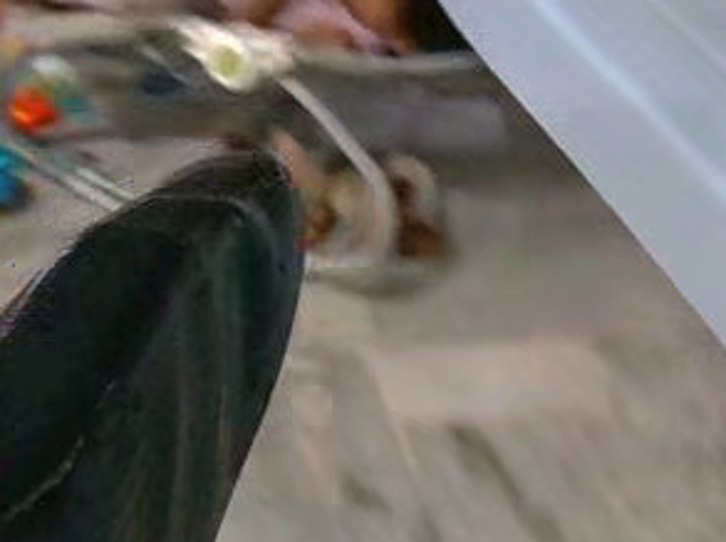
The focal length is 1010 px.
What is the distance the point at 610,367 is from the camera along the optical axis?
3.775ft

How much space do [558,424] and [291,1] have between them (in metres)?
0.584

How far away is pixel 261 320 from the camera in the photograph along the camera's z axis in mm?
96

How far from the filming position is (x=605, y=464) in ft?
3.463

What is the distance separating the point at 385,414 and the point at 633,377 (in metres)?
0.284

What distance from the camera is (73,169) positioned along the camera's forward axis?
1.359 meters

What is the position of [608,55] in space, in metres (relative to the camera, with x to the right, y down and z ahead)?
(0.073, -0.064, 0.292)

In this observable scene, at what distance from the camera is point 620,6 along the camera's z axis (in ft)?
1.028

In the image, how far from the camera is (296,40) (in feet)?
3.647

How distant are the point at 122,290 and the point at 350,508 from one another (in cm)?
97.6

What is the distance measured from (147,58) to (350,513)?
2.020 feet

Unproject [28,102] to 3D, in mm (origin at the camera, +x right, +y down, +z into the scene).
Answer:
(-444, -231, 1428)

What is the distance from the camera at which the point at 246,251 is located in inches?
3.49

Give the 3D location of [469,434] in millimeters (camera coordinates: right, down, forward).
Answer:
(113, 169, 1085)

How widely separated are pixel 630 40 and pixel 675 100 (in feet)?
0.110

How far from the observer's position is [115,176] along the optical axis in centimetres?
139.5

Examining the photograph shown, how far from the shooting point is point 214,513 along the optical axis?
91 millimetres

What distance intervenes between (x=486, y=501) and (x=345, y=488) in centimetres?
13.9
